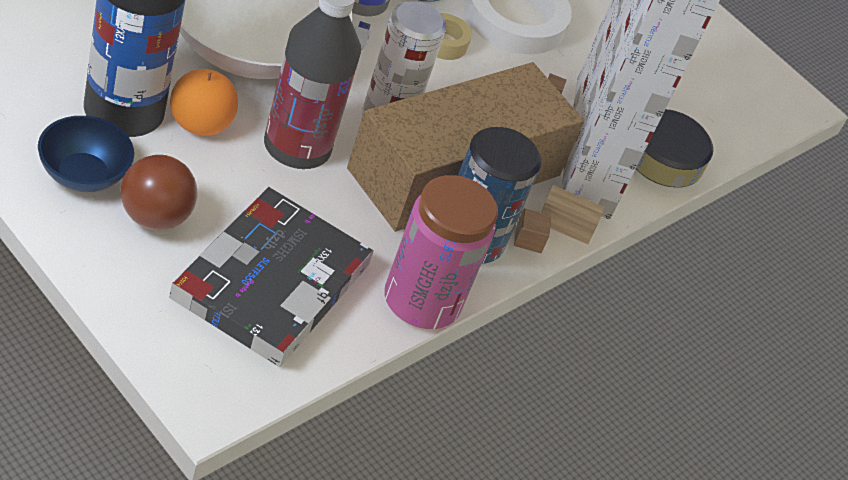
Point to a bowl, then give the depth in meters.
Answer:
(243, 32), 1.608 meters

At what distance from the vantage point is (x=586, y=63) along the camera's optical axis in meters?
1.659

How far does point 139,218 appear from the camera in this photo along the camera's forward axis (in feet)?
4.527

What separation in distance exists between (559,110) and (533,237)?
0.130 metres

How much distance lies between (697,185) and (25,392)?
1005 mm

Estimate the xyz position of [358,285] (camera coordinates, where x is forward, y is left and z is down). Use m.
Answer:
(1.431, 0.059, 0.041)

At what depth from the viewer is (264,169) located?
4.908ft

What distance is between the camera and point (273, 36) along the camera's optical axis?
161.5cm

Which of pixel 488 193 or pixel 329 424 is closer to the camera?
pixel 488 193

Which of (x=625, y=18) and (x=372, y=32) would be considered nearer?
(x=625, y=18)

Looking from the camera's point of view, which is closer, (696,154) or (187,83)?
(187,83)

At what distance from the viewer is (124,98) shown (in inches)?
56.78

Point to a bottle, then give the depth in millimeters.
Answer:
(313,86), 1429 millimeters

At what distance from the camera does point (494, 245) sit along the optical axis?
1.464 m

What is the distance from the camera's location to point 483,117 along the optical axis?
1.499 metres

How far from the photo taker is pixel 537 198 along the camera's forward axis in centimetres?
156.1

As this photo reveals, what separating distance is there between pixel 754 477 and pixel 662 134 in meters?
0.918

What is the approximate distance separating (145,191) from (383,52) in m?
0.279

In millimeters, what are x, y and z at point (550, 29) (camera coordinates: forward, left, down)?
(1700, -135, -224)
